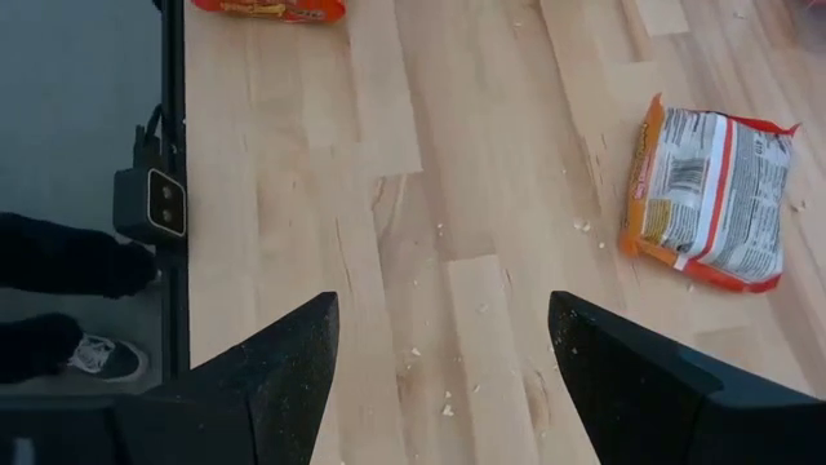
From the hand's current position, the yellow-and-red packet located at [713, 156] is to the right.
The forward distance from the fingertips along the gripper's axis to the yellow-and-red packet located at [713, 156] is 225 millimetres.
